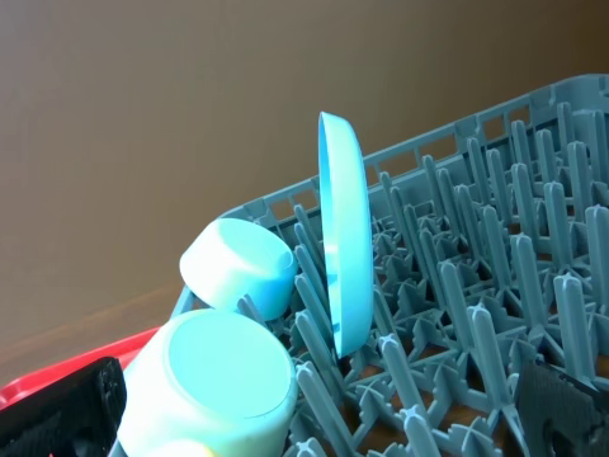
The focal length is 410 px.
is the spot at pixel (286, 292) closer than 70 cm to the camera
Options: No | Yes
Yes

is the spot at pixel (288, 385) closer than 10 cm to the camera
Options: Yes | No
No

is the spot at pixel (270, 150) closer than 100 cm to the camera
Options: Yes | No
Yes

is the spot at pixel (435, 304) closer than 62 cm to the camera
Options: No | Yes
Yes

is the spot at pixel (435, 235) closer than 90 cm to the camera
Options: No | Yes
Yes

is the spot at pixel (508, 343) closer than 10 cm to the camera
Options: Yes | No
No

